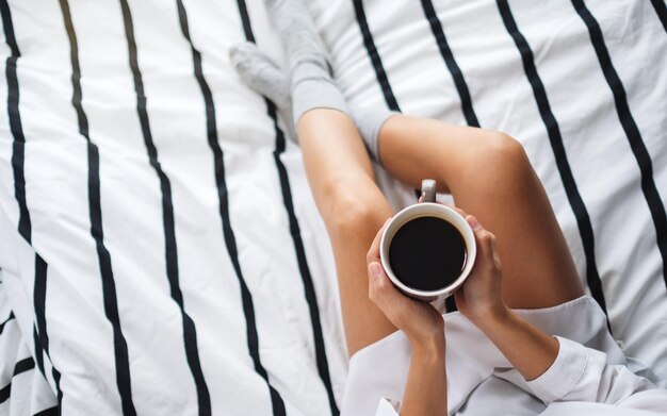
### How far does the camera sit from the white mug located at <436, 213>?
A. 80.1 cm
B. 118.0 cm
A. 80.1 cm

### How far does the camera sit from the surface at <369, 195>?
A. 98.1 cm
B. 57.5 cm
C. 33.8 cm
A. 98.1 cm

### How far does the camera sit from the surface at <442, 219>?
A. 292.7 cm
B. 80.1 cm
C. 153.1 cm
B. 80.1 cm

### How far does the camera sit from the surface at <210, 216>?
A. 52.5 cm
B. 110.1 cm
B. 110.1 cm

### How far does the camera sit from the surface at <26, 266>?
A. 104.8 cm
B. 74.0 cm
A. 104.8 cm

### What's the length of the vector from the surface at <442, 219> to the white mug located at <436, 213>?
0.8 cm

